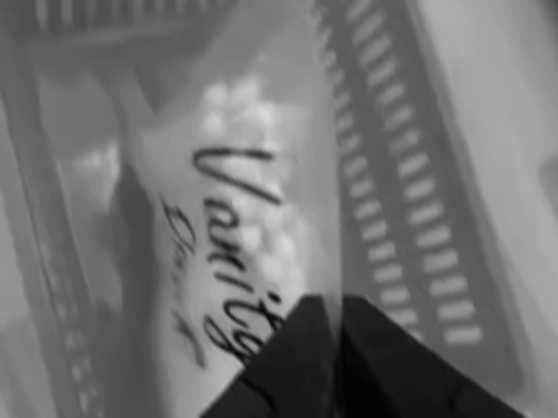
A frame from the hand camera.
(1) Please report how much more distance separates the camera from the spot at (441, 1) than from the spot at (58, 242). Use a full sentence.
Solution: Along the optical axis, the spot at (441, 1) is offset behind the spot at (58, 242) by 8.3 cm.
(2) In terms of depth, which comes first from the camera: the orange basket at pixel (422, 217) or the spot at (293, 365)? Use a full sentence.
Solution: When the orange basket at pixel (422, 217) and the spot at (293, 365) are compared by distance to the camera, the closer is the spot at (293, 365).
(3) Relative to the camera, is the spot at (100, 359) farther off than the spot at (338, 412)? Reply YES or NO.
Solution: YES
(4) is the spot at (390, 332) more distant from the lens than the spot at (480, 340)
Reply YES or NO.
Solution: NO
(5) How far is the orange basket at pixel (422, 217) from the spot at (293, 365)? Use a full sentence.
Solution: Measured point to point, the orange basket at pixel (422, 217) and the spot at (293, 365) are 12.2 cm apart.
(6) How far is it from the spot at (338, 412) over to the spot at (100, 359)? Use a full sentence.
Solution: Going straight from the spot at (338, 412) to the spot at (100, 359) covers 11.1 cm.
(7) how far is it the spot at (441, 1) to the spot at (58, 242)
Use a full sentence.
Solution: The 3D distance between the spot at (441, 1) and the spot at (58, 242) comes to 16.8 cm.
